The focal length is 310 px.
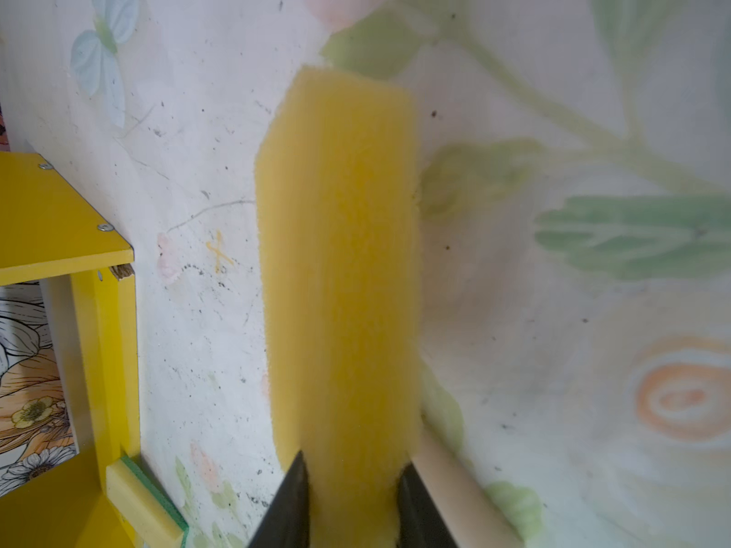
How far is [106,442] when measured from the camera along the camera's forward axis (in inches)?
15.28

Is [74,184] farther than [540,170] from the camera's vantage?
Yes

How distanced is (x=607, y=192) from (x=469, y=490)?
11.0cm

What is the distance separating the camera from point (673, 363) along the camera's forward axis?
0.277ft

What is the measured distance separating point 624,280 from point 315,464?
3.67 inches

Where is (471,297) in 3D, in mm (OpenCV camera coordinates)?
(37, 8, 109)

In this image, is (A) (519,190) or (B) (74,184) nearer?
(A) (519,190)

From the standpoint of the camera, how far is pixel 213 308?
0.196 m

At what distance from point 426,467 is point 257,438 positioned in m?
0.129

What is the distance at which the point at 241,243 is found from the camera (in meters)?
0.168

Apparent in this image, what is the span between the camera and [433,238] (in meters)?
0.111

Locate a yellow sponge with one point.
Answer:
(337,266)

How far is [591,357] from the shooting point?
0.093 m

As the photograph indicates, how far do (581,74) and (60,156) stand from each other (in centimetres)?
39.0

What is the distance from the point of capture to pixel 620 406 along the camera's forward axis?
0.092m

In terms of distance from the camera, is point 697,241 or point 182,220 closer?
point 697,241

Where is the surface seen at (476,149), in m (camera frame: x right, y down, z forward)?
(0.034, -0.036, 0.099)

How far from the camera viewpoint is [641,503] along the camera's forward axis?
9.4cm
